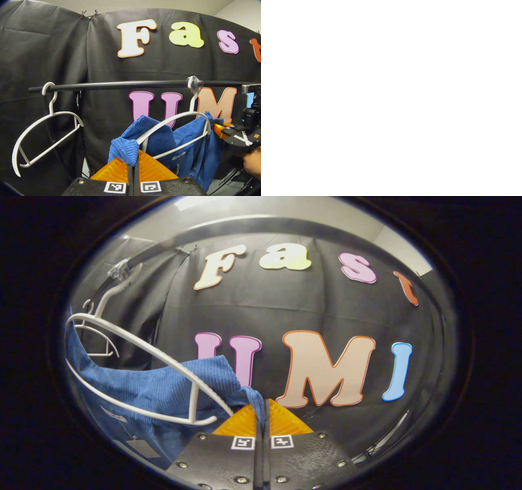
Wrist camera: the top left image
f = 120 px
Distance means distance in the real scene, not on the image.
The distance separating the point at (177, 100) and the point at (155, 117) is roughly 6.8 inches.
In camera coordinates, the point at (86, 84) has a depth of 9.4 inches.
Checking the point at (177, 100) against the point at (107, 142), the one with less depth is the point at (177, 100).
